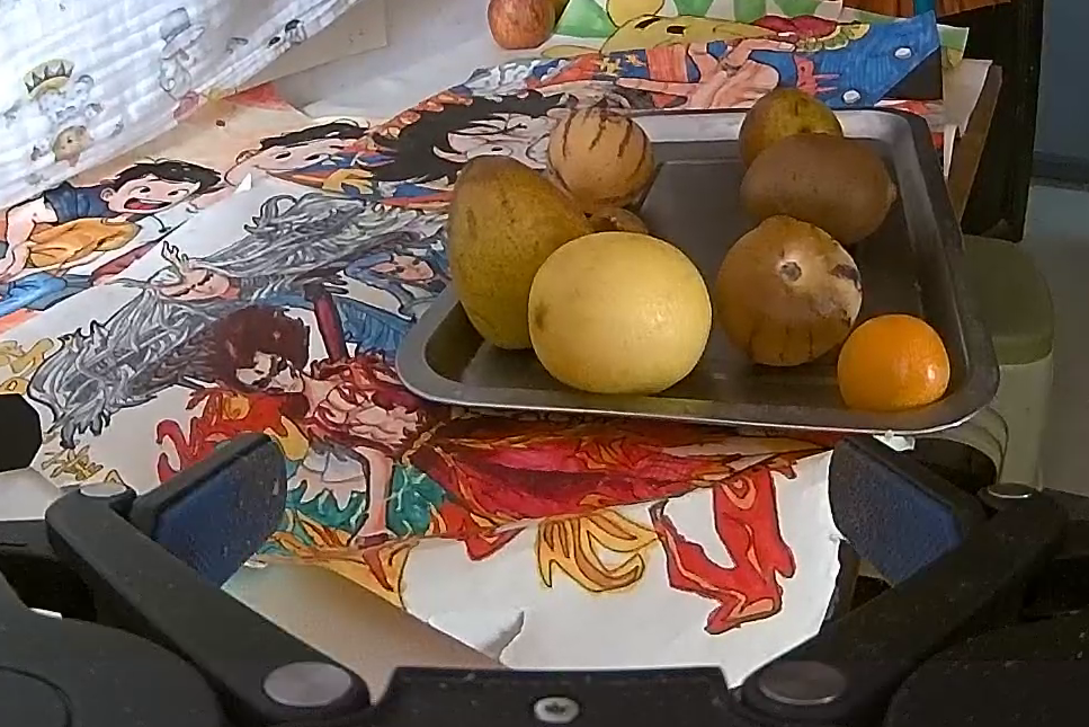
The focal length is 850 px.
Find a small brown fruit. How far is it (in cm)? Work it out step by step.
Location: (787, 282)
Edge pixels: (735, 345), (838, 242)
Apparent size = √((838 - 735)² + (345 - 242)²) = 146 px
True size ≈ 4.9 cm
Depth = focal length × true size / apparent size = 850 × 4.9 / 146 = 28.5 cm
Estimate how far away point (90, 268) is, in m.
0.411
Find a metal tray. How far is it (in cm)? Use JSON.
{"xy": [913, 272], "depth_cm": 32.6}
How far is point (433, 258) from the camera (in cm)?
37.9
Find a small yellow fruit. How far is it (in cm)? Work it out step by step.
Location: (618, 308)
Edge pixels: (528, 313), (711, 313)
Apparent size = 711 - 528 = 183 px
True size ≈ 5.7 cm
Depth = focal length × true size / apparent size = 850 × 5.7 / 183 = 26.5 cm
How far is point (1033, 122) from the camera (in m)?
1.539
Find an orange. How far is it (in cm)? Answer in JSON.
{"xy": [894, 358], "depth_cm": 23.6}
